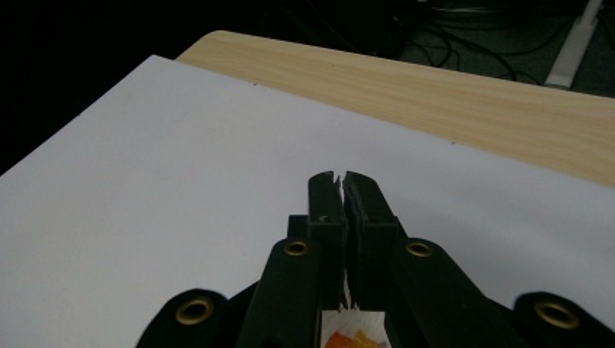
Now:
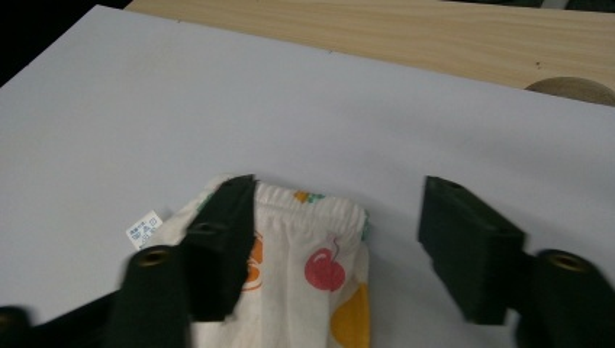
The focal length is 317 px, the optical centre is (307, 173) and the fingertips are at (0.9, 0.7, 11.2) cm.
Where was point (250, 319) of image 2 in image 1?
out of view
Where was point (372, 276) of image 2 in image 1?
out of view
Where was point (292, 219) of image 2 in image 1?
out of view
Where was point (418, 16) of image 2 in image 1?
[531, 104]
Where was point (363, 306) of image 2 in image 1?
out of view
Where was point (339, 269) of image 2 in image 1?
out of view
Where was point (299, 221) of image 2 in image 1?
out of view
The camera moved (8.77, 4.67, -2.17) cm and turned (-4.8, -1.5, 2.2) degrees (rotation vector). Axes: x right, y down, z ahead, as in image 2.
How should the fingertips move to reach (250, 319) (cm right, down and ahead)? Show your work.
In image 1: out of view, so can't triangulate
Depth by eye ≈ 12.5 cm
Right of the camera = (x - centre x) * depth / focal length = (250 - 307) * 12.5 / 317 = -2.2 cm
Down from the camera = (y - centre y) * depth / focal length = (319 - 173) * 12.5 / 317 = 5.8 cm
From the fingertips = (right, down, depth) - fingertips = (-2.2, 5.8, 12.5) - (0.9, 0.7, 11.2) = (-3.1, 5.1, 1.3) cm
Between the fingers? no
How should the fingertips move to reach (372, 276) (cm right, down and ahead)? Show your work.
In image 1: out of view, so can't triangulate
Depth by eye ≈ 14.3 cm
Right of the camera = (x - centre x) * depth / focal length = (372 - 307) * 14.3 / 317 = 2.9 cm
Down from the camera = (y - centre y) * depth / focal length = (276 - 173) * 14.3 / 317 = 4.6 cm
From the fingertips = (right, down, depth) - fingertips = (2.9, 4.6, 14.3) - (0.9, 0.7, 11.2) = (2.0, 3.9, 3.1) cm
Between the fingers? no
